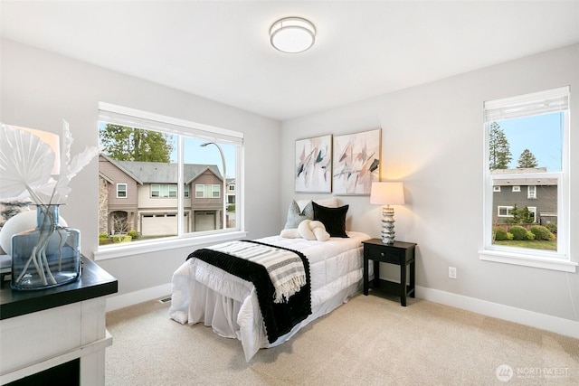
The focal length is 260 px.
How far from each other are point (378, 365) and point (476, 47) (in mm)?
2685

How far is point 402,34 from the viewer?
2.08m

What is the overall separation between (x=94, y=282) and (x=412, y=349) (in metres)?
2.18

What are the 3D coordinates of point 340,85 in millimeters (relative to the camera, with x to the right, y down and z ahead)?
(591, -1246, 3051)

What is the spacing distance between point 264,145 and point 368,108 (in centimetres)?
170

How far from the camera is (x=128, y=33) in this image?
2092 mm

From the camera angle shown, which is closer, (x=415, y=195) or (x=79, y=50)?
(x=79, y=50)

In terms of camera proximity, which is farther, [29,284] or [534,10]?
[534,10]

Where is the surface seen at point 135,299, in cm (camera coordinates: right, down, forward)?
(-167, 115, 285)

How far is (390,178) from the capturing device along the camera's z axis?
331 cm

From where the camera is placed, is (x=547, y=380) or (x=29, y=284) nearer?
(x=29, y=284)

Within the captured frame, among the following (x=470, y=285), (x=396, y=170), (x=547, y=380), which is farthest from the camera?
(x=396, y=170)

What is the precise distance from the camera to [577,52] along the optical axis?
222 cm

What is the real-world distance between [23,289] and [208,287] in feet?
5.65

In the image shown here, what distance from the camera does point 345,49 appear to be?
7.50ft

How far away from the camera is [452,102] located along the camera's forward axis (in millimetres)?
2834

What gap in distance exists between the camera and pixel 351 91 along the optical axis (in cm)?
324

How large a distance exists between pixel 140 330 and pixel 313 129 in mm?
3294

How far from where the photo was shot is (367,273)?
10.3 ft

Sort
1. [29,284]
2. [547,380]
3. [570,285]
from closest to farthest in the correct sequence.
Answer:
[29,284], [547,380], [570,285]

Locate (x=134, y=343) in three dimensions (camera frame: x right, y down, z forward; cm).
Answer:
(-124, 121, 210)

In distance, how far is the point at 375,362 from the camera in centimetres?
189

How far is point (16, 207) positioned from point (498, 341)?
3.69 m
